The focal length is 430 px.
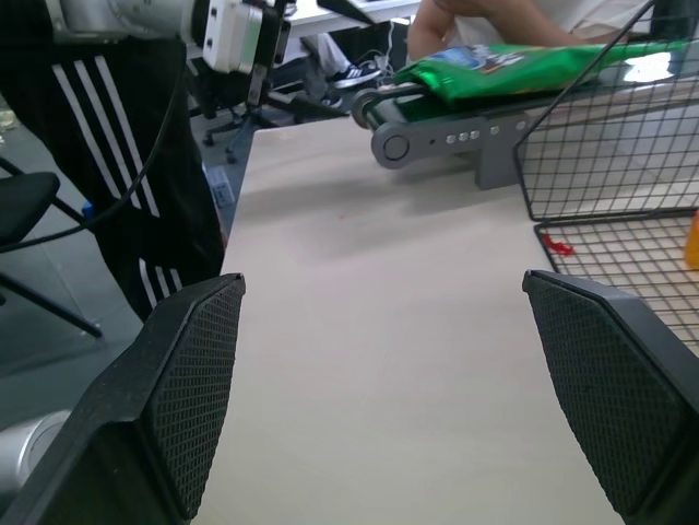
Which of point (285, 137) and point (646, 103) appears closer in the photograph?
point (646, 103)

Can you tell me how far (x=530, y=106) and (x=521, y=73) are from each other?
0.030m

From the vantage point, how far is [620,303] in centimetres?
7.2

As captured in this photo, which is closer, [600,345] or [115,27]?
[600,345]

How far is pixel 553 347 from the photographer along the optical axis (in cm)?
8.8

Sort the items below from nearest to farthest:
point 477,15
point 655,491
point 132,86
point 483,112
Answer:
1. point 655,491
2. point 483,112
3. point 132,86
4. point 477,15

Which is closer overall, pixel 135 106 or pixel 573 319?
pixel 573 319

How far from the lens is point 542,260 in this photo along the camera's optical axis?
308mm

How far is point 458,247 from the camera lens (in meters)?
0.332

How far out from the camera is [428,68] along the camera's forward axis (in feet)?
1.275

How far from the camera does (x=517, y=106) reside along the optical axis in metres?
0.367

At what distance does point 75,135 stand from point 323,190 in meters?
0.387

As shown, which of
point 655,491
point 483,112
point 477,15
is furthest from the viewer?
point 477,15

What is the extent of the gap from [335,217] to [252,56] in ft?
0.479

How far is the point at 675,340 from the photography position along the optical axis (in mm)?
64

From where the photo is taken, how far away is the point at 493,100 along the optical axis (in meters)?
0.375

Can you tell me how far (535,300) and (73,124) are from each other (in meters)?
0.647

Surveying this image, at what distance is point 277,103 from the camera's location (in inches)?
15.16

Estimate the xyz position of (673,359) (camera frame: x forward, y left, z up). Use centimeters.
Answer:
(6.1, -4.7, -1.4)

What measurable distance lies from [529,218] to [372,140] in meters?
0.144

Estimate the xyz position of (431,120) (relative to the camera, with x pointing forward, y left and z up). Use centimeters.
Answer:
(36.3, -7.3, 12.0)

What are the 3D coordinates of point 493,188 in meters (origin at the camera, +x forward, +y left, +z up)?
(0.395, -0.136, 0.067)

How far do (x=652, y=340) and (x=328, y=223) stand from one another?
325 millimetres
